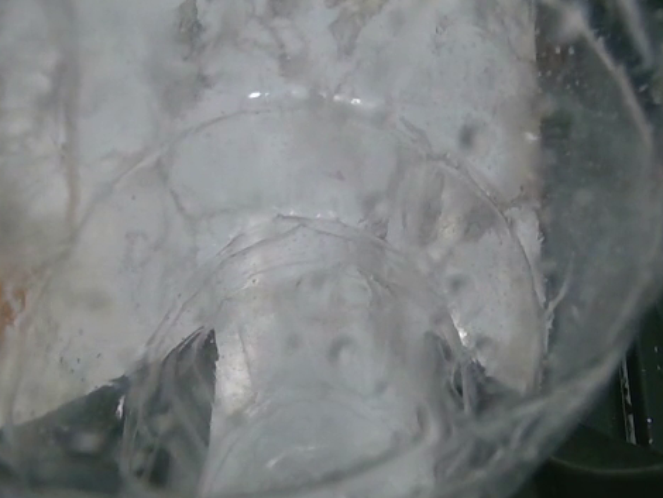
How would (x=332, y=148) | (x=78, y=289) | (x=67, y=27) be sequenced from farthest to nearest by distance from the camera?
(x=67, y=27)
(x=332, y=148)
(x=78, y=289)

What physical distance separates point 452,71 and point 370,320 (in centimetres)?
16.3

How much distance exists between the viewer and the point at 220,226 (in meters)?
0.278

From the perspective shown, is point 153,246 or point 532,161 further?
point 532,161

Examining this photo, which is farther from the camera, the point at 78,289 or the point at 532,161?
the point at 532,161

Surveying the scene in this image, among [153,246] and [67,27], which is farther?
[67,27]

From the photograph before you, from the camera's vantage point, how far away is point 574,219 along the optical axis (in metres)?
0.288

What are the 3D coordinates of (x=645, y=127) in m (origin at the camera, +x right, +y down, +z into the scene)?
(0.178, -0.069, 0.309)

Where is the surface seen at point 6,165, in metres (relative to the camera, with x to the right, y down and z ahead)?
(-0.165, -0.042, 0.285)

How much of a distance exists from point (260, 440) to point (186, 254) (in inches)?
3.98

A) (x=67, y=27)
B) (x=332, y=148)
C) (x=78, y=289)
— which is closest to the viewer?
(x=78, y=289)

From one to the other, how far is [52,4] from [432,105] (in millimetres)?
228

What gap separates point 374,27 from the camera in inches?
13.13

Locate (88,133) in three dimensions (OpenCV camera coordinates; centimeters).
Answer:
(-12.7, -6.0, 29.3)

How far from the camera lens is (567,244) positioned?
28.2 centimetres

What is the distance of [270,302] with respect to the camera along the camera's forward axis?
0.858 ft

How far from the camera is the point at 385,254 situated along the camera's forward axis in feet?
0.899

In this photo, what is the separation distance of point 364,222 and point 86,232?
0.138m

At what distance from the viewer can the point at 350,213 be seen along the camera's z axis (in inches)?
11.13

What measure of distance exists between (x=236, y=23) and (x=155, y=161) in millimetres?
100

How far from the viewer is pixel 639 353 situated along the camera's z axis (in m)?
0.248

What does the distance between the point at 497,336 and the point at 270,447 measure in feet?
0.385

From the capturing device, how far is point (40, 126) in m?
0.291
